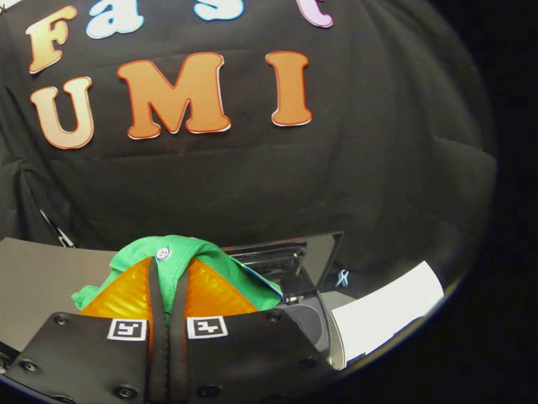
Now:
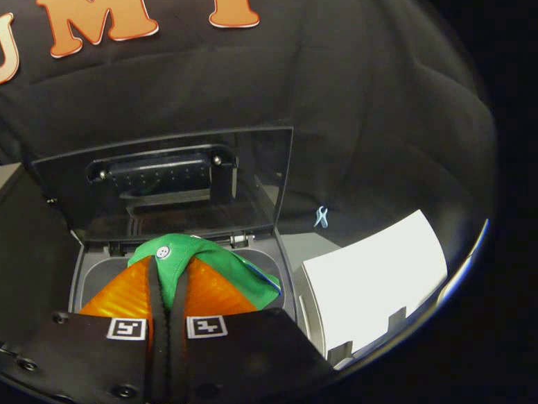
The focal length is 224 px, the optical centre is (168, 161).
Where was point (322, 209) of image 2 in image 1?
[343, 272]
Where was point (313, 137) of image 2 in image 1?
[341, 215]
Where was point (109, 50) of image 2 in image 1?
[184, 140]
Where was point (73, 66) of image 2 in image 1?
[148, 149]
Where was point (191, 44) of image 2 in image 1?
[254, 140]
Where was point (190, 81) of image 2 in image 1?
[250, 174]
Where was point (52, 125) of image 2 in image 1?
[115, 199]
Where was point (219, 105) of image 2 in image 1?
[271, 194]
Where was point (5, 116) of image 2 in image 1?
[63, 181]
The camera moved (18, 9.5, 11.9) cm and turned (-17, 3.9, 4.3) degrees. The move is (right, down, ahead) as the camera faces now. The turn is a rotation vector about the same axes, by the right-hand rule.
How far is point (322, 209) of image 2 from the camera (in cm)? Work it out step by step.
Same point in image 1: (343, 272)
Lens distortion: too large to triangulate
Depth by eye ~ 103.9 cm
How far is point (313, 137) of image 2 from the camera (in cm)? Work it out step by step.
Same point in image 1: (341, 215)
Lens distortion: too large to triangulate
Depth by eye ~ 78.4 cm
